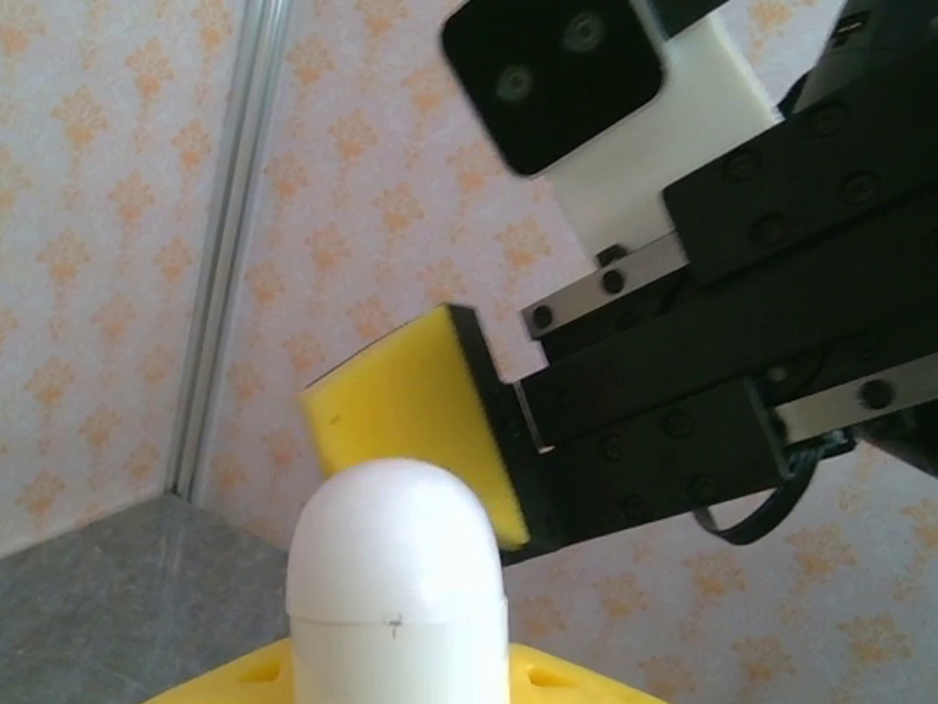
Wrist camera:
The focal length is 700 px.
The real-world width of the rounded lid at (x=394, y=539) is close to 19 mm.
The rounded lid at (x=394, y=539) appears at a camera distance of 60 mm.
